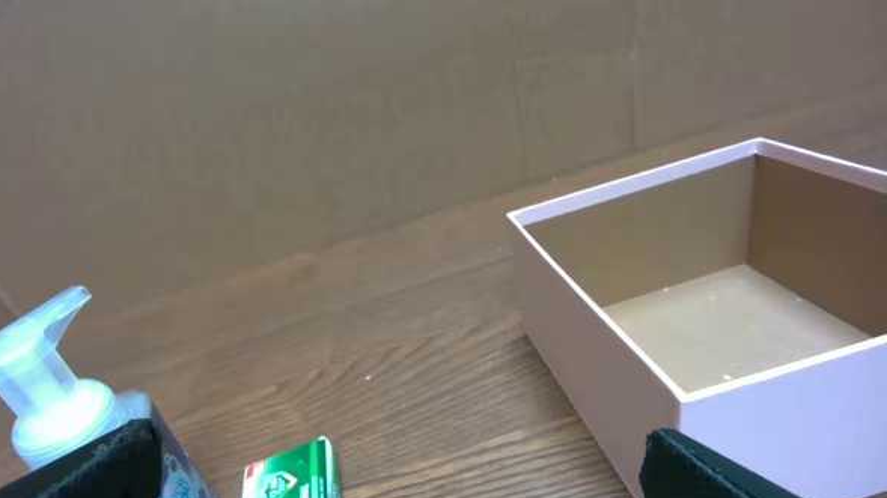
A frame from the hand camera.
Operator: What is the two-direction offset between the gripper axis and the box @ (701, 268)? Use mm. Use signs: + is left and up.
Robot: [-230, -92]
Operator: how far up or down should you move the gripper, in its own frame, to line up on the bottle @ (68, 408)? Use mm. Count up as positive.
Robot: -79
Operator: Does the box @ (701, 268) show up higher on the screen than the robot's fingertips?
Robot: yes
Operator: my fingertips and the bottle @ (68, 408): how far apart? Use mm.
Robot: 196
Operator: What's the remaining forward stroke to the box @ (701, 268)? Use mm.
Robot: 271
